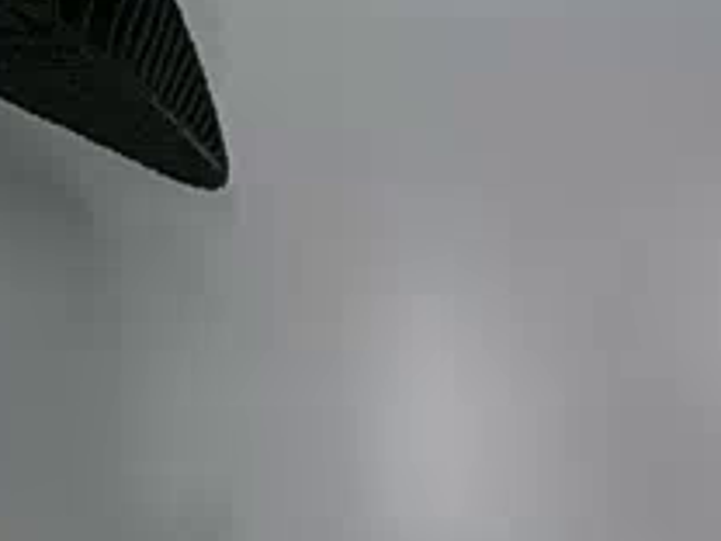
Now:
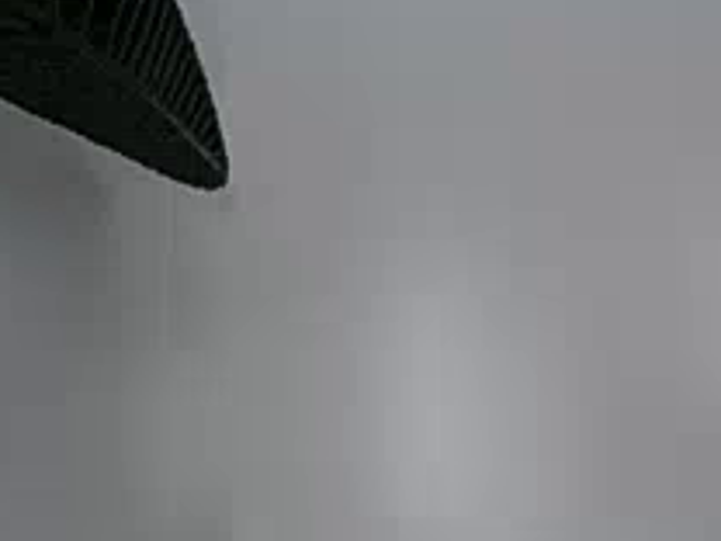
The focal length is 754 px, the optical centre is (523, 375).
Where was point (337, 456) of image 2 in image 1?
[324, 448]
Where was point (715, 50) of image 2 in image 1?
[701, 47]
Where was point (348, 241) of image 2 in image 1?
[333, 231]
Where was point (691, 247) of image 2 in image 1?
[679, 245]
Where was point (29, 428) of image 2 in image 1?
[11, 414]
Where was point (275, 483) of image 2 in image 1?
[261, 475]
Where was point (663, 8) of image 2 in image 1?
[648, 5]
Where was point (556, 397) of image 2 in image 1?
[544, 392]
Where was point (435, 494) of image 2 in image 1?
[422, 488]
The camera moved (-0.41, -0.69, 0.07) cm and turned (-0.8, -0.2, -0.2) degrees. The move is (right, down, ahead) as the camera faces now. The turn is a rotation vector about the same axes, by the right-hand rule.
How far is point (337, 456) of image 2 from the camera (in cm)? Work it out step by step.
Match in image 1: (324, 448)
Lens distortion: small
Corrected for the turn = (324, 448) rotated by (0.8, 0.2, 0.2) degrees = (327, 437)
Shift in y = 437 − 456 = -19 px
Pixels from centre = 437 − 375 = 62 px
Depth = (focal length × move down − pixels from centre × move ahead) / shift = (754 × (-0.69) − 62 × 0.07) / (-19) = (-520.26 − 4.34) / (-19) = -524.6 / (-19) = 27.6 cm
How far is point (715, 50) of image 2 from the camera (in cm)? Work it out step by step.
Match in image 1: (701, 47)
Lens distortion: small
Corrected for the turn = (701, 47) rotated by (0.8, 0.2, 0.2) degrees = (706, 35)
Shift in y = 35 − 50 = -15 px
Pixels from centre = 35 − 375 = -340 px
Depth = (focal length × move down − pixels from centre × move ahead) / shift = (754 × (-0.69) − (-340) × 0.07) / (-15) = (-520.26 − (-23.8)) / (-15) = -496.46 / (-15) = 33.1 cm
